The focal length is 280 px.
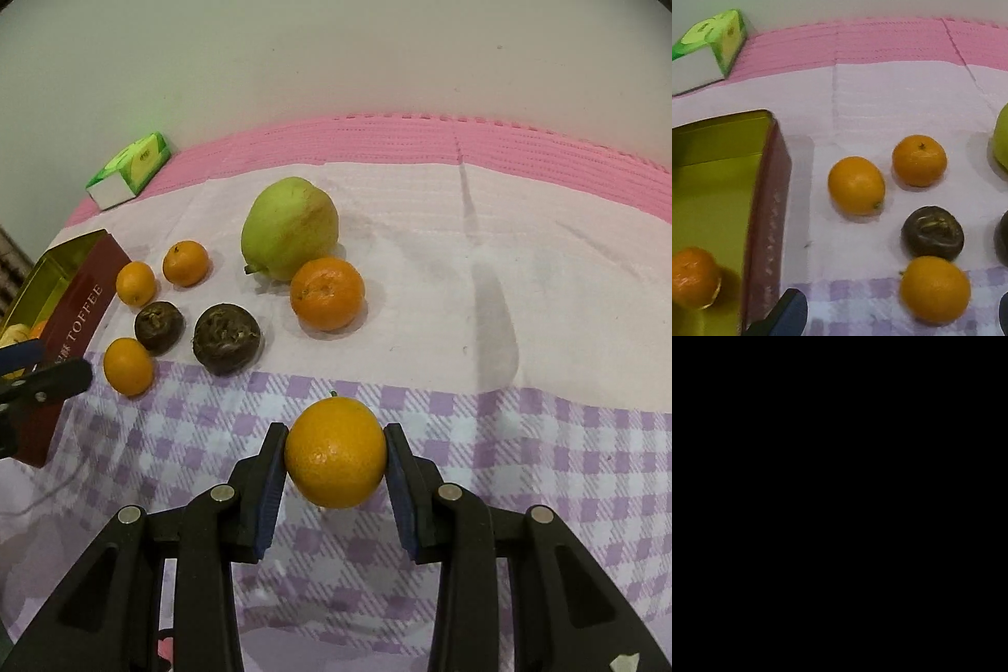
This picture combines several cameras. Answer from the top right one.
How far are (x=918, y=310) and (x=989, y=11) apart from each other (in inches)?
17.81

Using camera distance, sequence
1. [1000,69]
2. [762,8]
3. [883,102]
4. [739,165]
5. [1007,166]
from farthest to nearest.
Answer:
[762,8]
[1000,69]
[883,102]
[739,165]
[1007,166]

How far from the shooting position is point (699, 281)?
0.481 ft

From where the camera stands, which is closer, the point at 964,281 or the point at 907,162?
the point at 964,281

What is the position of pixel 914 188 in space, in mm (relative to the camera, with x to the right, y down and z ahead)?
(54, 15, 198)

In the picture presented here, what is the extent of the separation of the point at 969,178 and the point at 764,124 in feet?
0.532

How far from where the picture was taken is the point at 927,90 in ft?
0.883

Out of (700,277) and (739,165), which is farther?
(739,165)

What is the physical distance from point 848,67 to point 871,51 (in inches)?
1.84

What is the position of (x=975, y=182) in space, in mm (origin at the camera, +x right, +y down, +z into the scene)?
(102, 9, 194)

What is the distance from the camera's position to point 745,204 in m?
0.210

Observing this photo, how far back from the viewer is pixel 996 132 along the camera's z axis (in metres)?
0.190

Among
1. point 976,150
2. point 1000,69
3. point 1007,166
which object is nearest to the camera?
point 1007,166

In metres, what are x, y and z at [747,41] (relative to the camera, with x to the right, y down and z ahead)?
(-0.160, -0.210, 0.414)

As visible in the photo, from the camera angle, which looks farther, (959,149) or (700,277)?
(959,149)

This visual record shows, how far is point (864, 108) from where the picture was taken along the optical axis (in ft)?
0.853

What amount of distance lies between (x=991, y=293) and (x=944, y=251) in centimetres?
4.4

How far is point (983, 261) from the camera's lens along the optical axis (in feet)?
0.511

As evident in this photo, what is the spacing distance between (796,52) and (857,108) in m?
0.159

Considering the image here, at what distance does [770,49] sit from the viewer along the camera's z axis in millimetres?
377

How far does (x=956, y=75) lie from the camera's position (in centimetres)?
28.5

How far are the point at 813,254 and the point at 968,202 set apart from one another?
0.376ft

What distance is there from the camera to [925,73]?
0.290 metres
